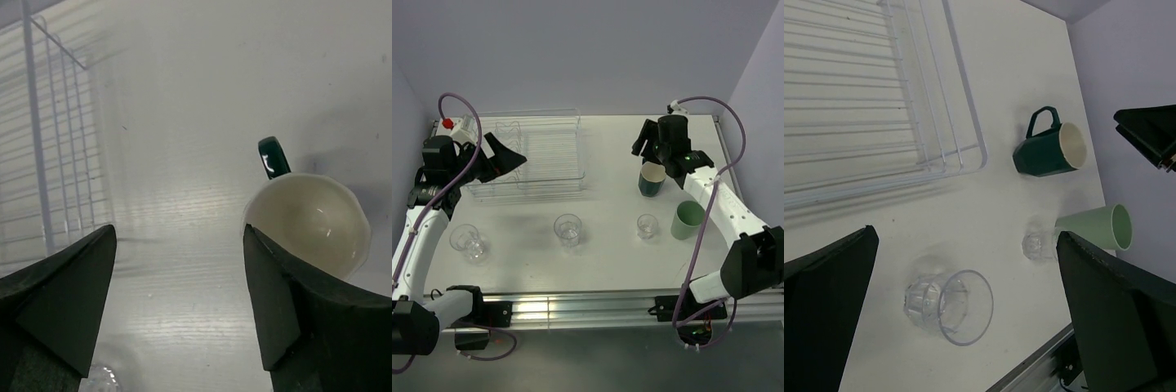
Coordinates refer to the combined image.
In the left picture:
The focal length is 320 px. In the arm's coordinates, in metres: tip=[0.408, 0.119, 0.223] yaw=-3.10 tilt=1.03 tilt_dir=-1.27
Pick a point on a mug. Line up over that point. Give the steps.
Mug: at (310, 220)
Where the gripper would land: (263, 231)
Offset right in the image ≈ 0.046 m
Offset up in the image ≈ 0.010 m
Image right, in the arm's axes = (cos(yaw), sin(yaw)) = (cos(-3.10), sin(-3.10)) = (-0.999, -0.042)
Image up, in the arm's axes = (-sin(yaw), cos(yaw)) = (0.042, -0.999)
Move = offset right * image right + offset up * image up = 0.046 * (-0.999, -0.042) + 0.010 * (0.042, -0.999) = (-0.046, -0.012) m
Goal = tip + move = (0.408, 0.119) + (-0.046, -0.012) = (0.362, 0.107) m
Distance to move = sqrt((-0.046)^2 + (-0.012)^2) = 0.048 m
Lined up before moving (within 0.02 m)? 0.048 >= 0.02, so no
